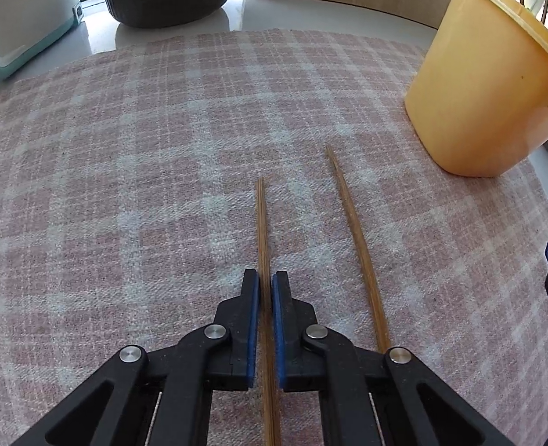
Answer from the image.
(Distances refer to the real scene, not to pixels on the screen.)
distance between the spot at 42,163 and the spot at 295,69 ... 21.0cm.
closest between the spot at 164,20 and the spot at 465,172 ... The spot at 465,172.
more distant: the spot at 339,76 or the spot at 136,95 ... The spot at 339,76.
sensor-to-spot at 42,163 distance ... 13.0cm.
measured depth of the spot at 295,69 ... 20.1cm.
